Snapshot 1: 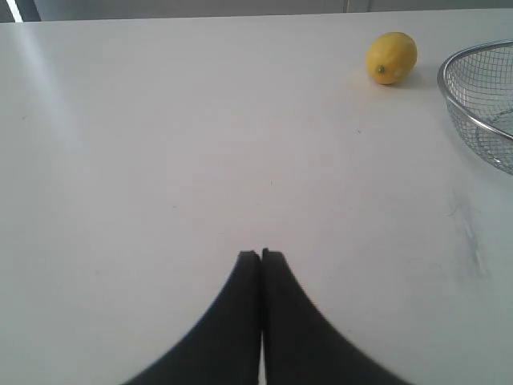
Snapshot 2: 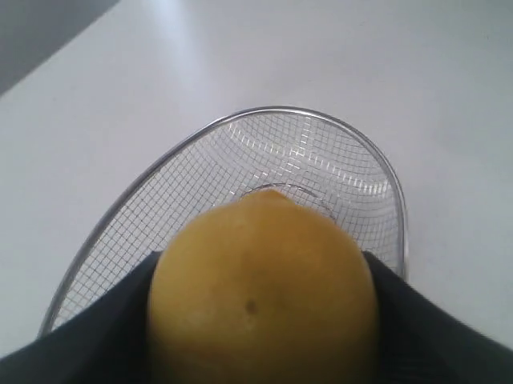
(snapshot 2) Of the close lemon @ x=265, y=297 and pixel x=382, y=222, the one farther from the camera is pixel x=382, y=222.
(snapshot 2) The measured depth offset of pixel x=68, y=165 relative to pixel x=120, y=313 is 35.5 centimetres.
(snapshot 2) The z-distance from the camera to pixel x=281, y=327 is 7.7 centimetres.
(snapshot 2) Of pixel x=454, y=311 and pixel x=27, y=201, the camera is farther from pixel x=27, y=201.
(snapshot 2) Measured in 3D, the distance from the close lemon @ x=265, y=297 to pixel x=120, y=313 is 3.0 centimetres.
